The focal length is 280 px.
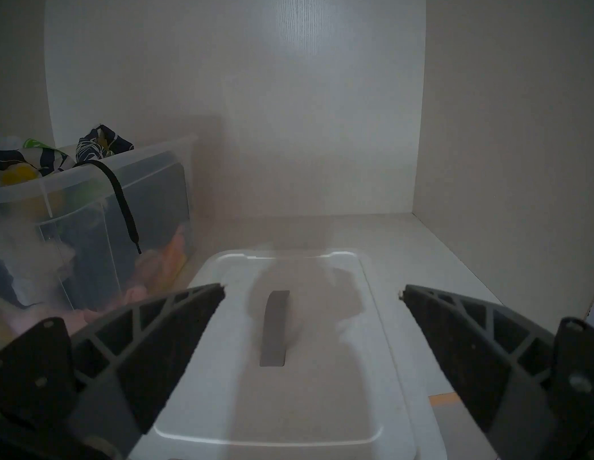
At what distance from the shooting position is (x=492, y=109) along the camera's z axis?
36.7 centimetres

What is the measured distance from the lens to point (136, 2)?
0.516m

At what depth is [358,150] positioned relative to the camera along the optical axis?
2.153ft

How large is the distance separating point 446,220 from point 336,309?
0.328 m

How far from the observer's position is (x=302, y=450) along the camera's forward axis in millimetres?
215

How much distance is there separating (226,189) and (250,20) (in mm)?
394

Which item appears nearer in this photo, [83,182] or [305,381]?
[83,182]

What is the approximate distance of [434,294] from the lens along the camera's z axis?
9.2cm

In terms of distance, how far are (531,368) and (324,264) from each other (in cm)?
43.2

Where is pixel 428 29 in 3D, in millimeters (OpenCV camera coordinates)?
(285, -437, 515)

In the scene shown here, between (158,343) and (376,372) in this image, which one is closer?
(158,343)

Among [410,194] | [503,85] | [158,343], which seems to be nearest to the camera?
[158,343]

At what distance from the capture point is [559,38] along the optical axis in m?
0.216

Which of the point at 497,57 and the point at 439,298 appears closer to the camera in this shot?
the point at 439,298

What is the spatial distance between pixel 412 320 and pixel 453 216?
0.268m

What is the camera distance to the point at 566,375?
42 millimetres

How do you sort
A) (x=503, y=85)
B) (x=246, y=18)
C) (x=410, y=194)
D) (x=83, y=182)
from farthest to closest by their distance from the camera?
(x=410, y=194) > (x=246, y=18) > (x=503, y=85) > (x=83, y=182)

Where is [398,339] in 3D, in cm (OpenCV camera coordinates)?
(12.0, 13.2, 32.1)

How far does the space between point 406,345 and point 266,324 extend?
0.173 meters

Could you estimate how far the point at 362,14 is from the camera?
20.66 inches

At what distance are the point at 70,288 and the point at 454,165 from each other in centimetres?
61.1

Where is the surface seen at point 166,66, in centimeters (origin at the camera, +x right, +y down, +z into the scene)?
(-30.2, -37.0, 58.1)

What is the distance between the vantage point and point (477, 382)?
66mm
